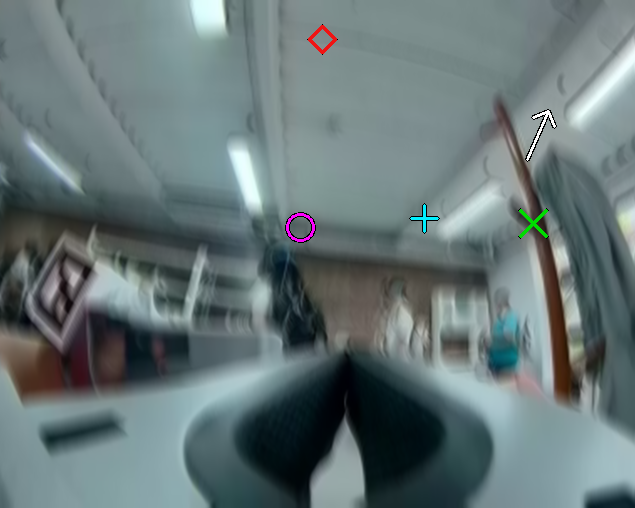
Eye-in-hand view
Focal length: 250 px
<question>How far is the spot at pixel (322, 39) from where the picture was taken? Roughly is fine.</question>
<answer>1.4 m.</answer>
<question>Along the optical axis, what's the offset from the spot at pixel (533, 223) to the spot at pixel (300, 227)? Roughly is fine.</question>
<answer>3.7 m.</answer>
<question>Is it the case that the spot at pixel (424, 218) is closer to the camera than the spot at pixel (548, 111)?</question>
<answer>Nope.</answer>
